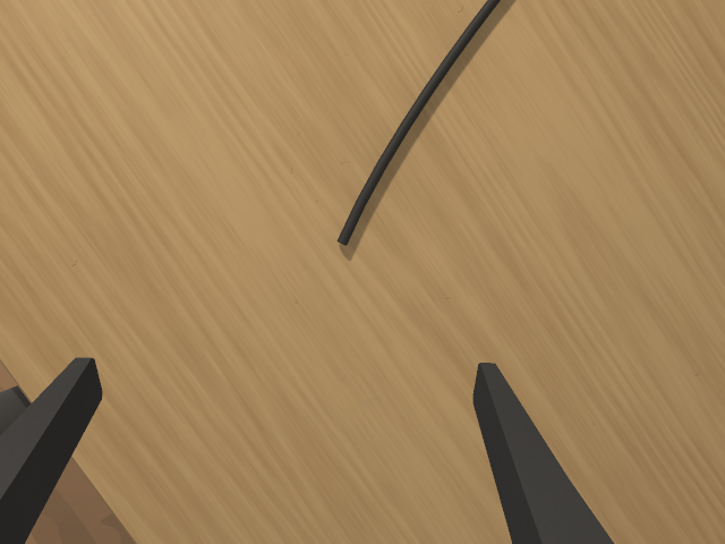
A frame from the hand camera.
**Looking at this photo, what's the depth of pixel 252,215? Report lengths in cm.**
35.2

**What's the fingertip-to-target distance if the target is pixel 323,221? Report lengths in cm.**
24.1

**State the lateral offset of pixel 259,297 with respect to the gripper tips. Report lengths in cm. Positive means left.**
4.3

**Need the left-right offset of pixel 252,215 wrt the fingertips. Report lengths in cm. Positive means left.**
4.7

